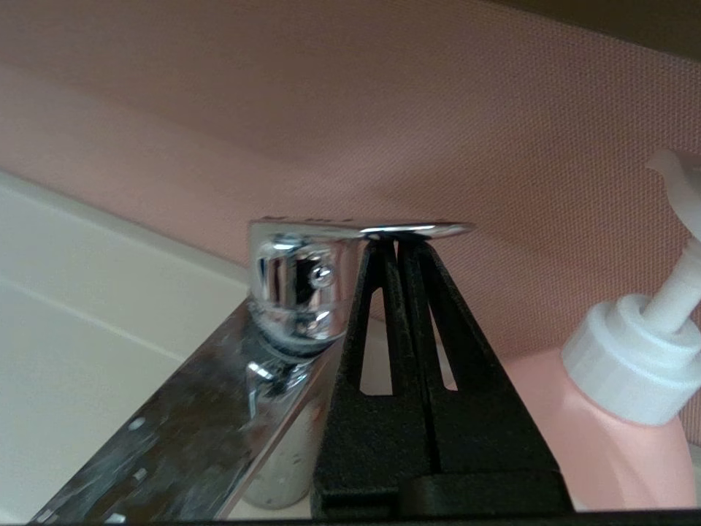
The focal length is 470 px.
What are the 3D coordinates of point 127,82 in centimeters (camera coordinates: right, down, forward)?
(-12.2, -9.9, 26.0)

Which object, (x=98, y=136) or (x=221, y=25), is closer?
(x=221, y=25)

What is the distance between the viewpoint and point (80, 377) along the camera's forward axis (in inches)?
11.41

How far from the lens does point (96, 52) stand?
0.844 feet

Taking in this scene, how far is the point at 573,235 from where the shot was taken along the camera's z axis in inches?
8.73

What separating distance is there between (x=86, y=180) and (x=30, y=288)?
9.5cm

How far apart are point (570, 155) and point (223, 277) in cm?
20.2

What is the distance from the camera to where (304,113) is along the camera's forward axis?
237 millimetres

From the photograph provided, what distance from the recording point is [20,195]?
0.305m

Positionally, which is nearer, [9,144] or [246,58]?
[246,58]

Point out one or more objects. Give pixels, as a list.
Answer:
- pink soap dispenser (634, 395)

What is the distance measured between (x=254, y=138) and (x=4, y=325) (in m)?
0.212

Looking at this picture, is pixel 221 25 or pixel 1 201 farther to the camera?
pixel 1 201

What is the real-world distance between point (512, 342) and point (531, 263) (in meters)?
0.050

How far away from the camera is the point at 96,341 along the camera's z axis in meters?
0.314

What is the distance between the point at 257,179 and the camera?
0.264 meters

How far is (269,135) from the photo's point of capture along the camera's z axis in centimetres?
24.9

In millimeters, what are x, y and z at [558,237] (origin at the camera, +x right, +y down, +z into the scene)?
(102, -13, 225)
